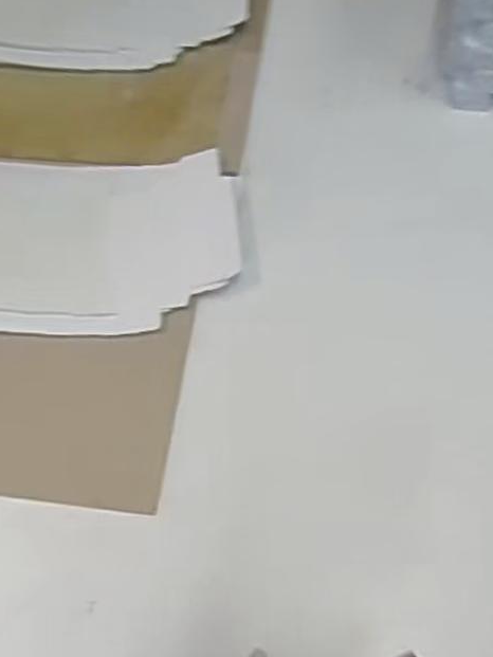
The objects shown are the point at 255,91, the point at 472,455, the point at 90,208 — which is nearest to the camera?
the point at 472,455

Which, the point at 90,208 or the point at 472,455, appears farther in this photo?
the point at 90,208

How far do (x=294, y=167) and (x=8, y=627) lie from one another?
43.1 centimetres

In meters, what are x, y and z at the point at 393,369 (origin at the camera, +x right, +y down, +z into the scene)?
(0.111, 0.033, 0.584)

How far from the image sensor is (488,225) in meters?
0.640

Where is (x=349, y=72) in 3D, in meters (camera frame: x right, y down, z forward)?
(0.093, -0.229, 0.729)

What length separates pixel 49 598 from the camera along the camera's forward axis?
509mm

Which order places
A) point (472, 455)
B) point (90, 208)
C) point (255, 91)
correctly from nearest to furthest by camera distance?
point (472, 455) < point (90, 208) < point (255, 91)

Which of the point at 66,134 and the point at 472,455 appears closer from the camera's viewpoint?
the point at 472,455

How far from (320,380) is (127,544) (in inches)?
7.37

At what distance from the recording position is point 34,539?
528 millimetres

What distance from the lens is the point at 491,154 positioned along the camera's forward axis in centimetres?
67.5

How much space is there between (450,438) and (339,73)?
1.189 feet

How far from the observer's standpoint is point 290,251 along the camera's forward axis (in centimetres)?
63.4

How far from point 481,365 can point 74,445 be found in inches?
12.13

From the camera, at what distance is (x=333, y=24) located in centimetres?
75.7

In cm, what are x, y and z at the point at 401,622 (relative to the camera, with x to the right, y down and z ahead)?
(10.2, 19.5, 49.2)

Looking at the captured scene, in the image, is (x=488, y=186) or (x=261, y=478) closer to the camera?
(x=261, y=478)

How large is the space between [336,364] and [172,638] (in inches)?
9.19

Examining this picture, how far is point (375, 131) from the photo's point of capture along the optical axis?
69.4cm

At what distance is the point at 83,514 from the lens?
1.756 feet

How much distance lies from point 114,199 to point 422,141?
26.7 centimetres

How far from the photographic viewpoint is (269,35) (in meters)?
0.751
